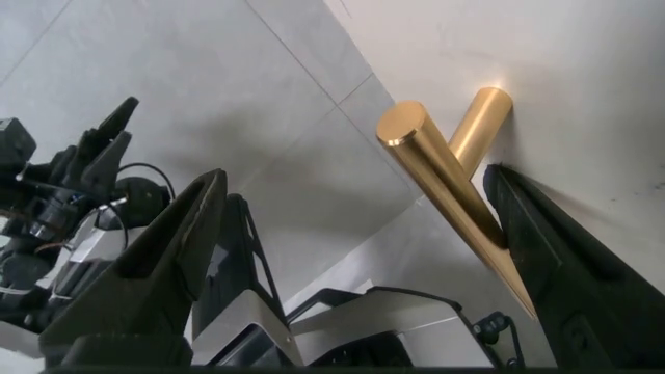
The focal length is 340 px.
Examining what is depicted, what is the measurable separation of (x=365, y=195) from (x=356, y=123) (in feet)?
0.698

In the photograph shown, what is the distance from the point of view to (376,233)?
956 millimetres

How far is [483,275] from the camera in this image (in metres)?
0.731

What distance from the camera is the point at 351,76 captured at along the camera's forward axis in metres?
0.624

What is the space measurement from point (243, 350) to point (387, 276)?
0.538 meters

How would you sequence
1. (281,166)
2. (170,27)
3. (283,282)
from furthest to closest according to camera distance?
(283,282) > (281,166) > (170,27)

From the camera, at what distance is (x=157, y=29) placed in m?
0.498

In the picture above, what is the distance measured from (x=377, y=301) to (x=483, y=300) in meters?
0.248

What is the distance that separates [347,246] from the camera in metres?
0.957

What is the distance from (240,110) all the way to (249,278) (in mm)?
306

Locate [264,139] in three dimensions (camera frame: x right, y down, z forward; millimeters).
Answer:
(-129, -91, 666)

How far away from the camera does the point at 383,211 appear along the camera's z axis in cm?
89.6

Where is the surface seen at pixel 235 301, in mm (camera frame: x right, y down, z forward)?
(-126, 153, 449)

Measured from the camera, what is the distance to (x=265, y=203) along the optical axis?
773 mm

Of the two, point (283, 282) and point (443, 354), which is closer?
point (443, 354)

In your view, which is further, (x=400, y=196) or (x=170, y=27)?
(x=400, y=196)

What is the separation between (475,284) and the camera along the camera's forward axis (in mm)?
732

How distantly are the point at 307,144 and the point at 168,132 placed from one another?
0.258 metres

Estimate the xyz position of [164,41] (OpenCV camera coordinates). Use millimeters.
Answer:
(-249, -219, 510)

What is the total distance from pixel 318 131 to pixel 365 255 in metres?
0.421

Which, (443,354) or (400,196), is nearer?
(443,354)

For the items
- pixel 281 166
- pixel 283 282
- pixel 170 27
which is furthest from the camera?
pixel 283 282

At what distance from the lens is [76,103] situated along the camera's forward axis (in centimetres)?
55.1
